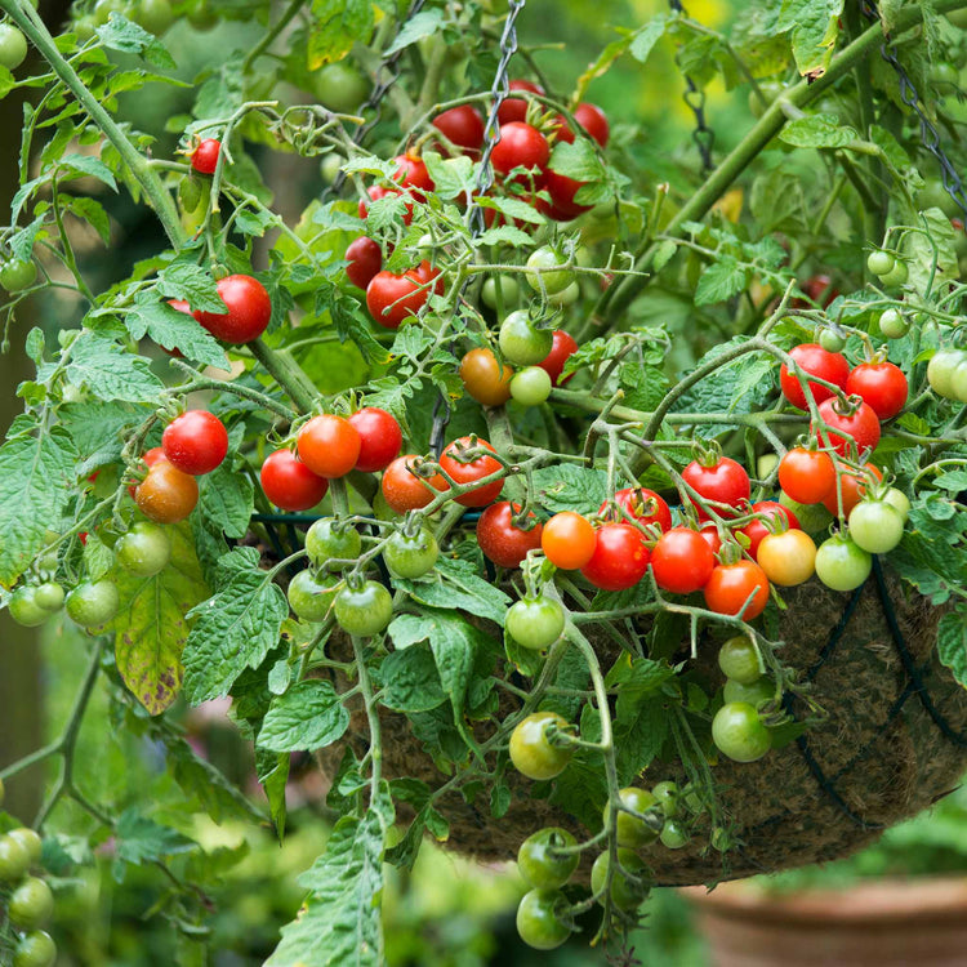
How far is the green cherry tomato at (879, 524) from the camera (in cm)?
144.4
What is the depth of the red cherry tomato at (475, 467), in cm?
151.0
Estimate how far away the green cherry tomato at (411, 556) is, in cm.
146.4
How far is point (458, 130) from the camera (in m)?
1.787
